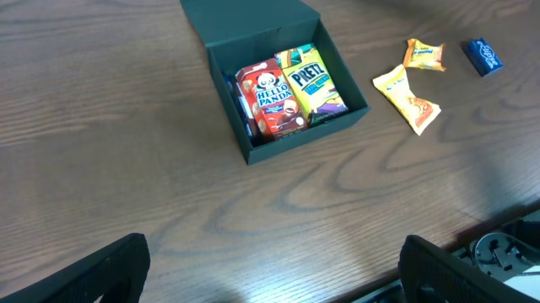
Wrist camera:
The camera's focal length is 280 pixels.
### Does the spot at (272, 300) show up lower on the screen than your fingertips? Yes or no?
yes

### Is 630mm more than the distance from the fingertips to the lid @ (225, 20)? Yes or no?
yes

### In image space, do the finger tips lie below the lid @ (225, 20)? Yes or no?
yes

